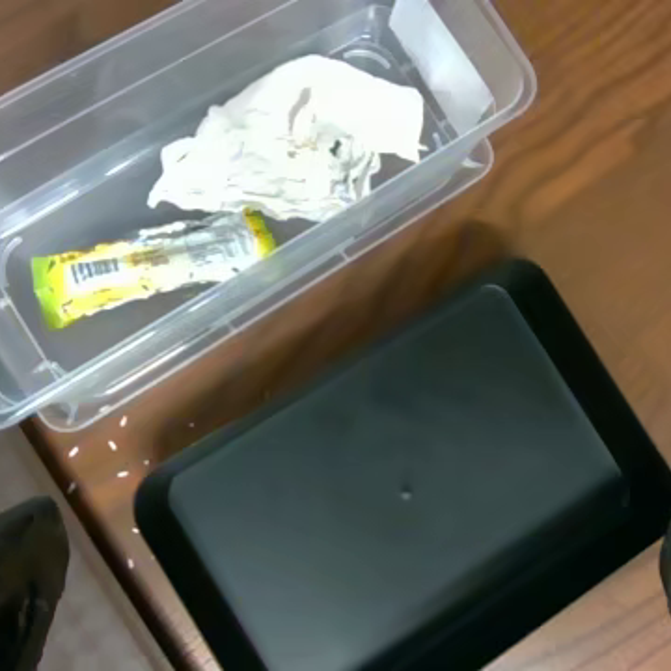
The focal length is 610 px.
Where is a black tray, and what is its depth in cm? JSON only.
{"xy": [392, 519], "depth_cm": 37.0}
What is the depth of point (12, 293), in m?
0.363
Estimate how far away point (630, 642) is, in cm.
37.6
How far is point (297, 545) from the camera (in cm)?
36.2
